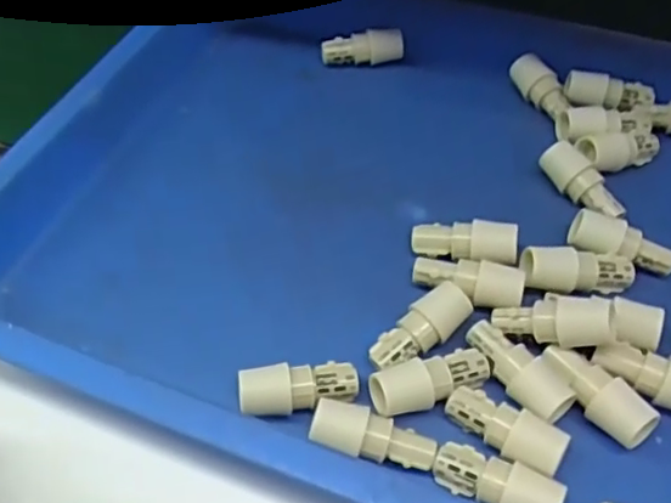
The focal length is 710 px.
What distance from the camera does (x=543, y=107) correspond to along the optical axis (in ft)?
1.466

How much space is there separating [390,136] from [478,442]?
0.667ft

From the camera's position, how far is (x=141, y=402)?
0.301 m

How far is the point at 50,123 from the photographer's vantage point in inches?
15.80

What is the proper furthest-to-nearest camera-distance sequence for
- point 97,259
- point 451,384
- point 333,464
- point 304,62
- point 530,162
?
point 304,62 > point 530,162 > point 97,259 > point 451,384 > point 333,464

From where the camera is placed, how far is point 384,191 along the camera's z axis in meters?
0.415

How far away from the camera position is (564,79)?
0.454 meters

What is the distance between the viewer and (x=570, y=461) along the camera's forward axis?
12.44 inches

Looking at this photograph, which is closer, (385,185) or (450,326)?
(450,326)

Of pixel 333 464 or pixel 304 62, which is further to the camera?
pixel 304 62

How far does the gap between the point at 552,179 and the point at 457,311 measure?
11.4 centimetres

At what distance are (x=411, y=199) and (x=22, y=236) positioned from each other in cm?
21.0

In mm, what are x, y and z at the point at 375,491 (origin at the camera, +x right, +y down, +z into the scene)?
(15, 92, 273)

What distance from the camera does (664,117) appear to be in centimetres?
43.1

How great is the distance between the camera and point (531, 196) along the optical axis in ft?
1.322

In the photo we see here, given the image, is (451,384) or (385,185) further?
(385,185)

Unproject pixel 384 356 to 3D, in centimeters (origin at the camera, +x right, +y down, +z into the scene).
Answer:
(2.3, 4.9, 33.0)

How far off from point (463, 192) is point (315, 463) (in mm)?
191

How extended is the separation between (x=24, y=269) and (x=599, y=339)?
0.277 m

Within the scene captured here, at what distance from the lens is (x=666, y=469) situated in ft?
1.025

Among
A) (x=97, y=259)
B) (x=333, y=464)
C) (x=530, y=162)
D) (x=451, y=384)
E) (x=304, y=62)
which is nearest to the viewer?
(x=333, y=464)

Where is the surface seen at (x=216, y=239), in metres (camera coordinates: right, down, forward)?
(-0.067, -0.007, 0.401)

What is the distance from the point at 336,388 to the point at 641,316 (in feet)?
0.478
